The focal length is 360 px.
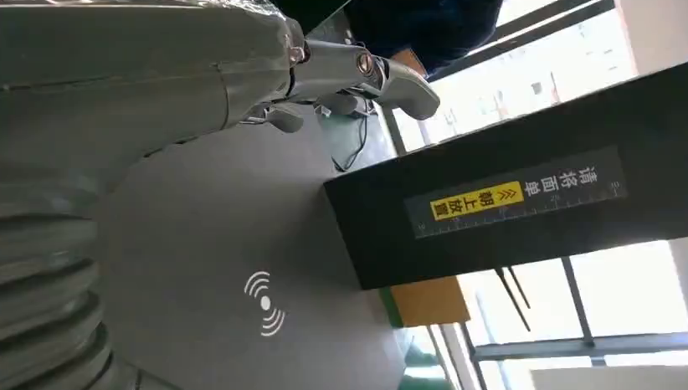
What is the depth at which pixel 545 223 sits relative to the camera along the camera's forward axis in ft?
1.016

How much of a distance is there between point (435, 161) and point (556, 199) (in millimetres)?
110

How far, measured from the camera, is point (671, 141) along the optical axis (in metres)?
0.262

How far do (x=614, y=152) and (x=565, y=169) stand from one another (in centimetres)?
3.6

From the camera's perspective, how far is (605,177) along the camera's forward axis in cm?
28.4

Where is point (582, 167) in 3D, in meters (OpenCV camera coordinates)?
(0.197, -0.022, 0.290)

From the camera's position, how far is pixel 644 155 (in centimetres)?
27.0

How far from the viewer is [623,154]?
0.906 ft

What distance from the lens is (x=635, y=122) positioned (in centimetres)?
26.9

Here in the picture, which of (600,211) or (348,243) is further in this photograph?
(348,243)

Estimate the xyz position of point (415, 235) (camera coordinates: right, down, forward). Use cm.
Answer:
(7.5, 4.3, 37.8)

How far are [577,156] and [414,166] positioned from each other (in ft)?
0.462

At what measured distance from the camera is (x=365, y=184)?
39.5cm

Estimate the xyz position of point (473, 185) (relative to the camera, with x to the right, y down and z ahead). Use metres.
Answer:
(0.121, -0.009, 0.335)

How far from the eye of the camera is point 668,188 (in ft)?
0.877

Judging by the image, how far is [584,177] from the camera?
0.290 m

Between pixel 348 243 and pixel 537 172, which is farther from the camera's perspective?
pixel 348 243

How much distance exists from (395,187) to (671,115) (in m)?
0.228

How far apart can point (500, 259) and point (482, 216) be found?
44mm

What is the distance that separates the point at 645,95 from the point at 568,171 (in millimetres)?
75
